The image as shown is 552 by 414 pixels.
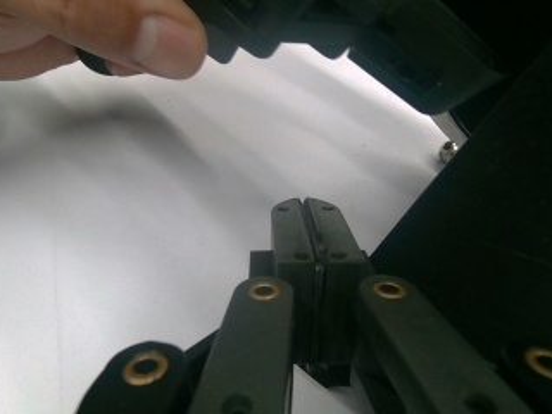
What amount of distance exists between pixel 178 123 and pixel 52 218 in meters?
0.070

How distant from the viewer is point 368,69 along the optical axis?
107mm

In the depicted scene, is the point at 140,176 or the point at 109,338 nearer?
the point at 109,338

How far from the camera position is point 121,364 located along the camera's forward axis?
2.05 inches

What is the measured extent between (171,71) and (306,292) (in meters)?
0.059

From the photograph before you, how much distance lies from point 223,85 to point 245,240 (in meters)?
0.098

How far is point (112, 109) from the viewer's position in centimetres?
18.4

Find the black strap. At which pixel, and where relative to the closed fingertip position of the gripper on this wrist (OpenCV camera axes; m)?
(426, 59), offset (0.033, -0.045, -0.014)

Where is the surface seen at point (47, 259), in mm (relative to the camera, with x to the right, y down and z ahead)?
(-83, 19, 133)

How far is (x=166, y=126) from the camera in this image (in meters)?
0.177

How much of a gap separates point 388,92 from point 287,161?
7.6 cm

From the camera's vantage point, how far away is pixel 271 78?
0.667 ft

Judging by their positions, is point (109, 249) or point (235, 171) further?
point (235, 171)

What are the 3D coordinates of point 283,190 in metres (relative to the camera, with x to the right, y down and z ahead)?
(0.003, -0.007, 0.156)

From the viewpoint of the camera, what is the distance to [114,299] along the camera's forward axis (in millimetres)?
125

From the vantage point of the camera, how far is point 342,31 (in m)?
0.092

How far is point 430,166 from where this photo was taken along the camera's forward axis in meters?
0.167

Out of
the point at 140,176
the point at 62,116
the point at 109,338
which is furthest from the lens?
the point at 62,116
